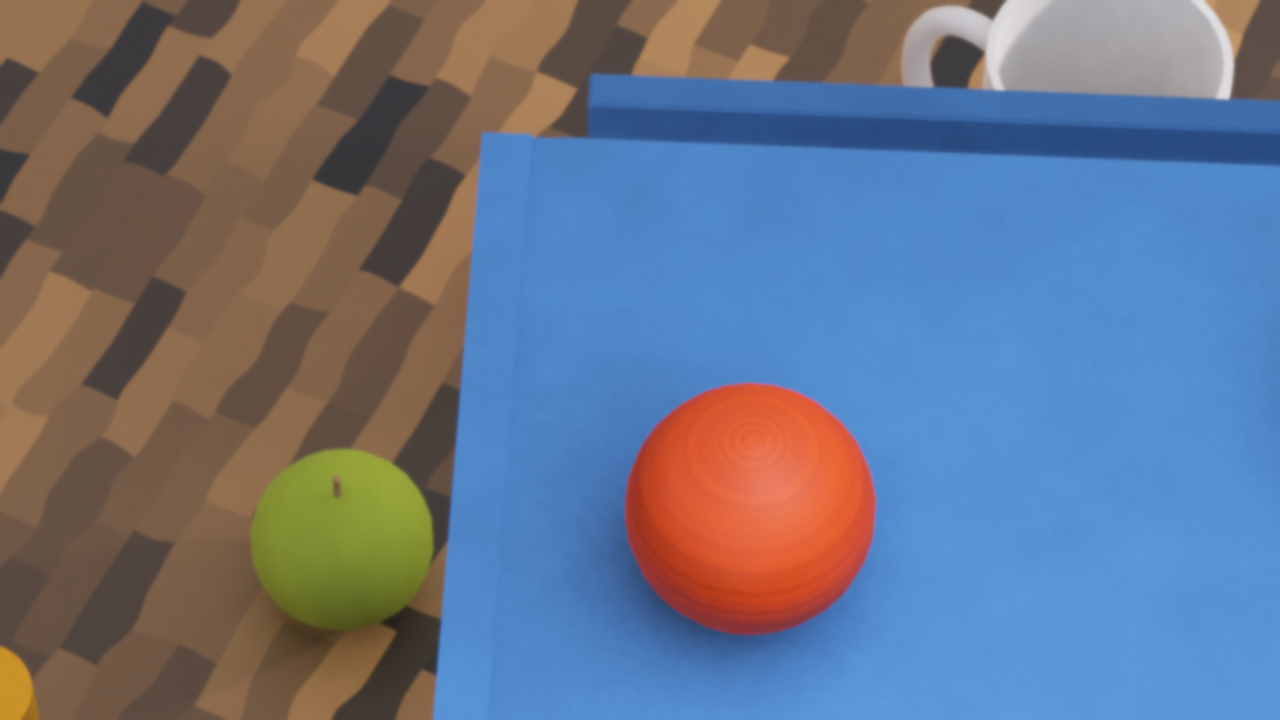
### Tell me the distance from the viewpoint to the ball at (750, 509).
Roughly 0.98 m from the viewpoint.

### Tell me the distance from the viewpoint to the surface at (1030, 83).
Roughly 1.58 m from the viewpoint.

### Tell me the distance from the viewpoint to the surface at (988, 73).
Roughly 1.51 m from the viewpoint.

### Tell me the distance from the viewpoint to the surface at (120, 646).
Roughly 1.51 m from the viewpoint.

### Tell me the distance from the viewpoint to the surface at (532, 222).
Roughly 1.09 m from the viewpoint.

